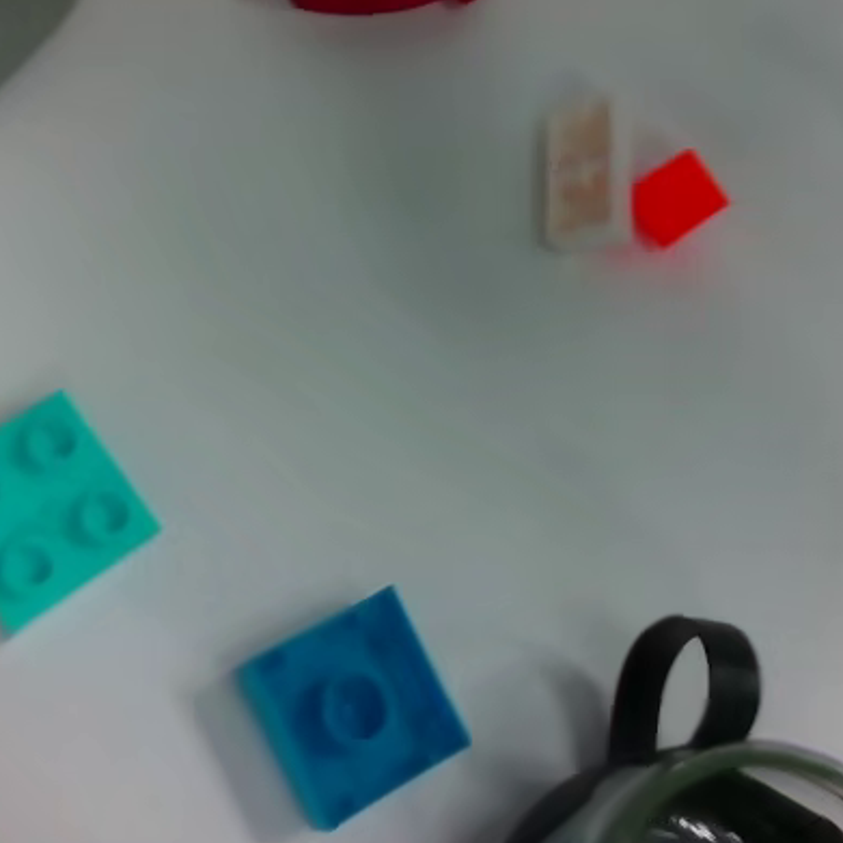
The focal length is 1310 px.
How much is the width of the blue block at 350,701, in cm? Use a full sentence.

The width across the blue block at 350,701 works out to 3.2 centimetres.

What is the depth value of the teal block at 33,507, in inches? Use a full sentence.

The z-distance from the camera to the teal block at 33,507 is 8.9 inches.

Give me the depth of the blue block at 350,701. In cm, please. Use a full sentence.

The z-distance from the camera to the blue block at 350,701 is 23.3 centimetres.

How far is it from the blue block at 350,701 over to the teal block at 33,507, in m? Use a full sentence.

The distance of the blue block at 350,701 from the teal block at 33,507 is about 0.065 metres.

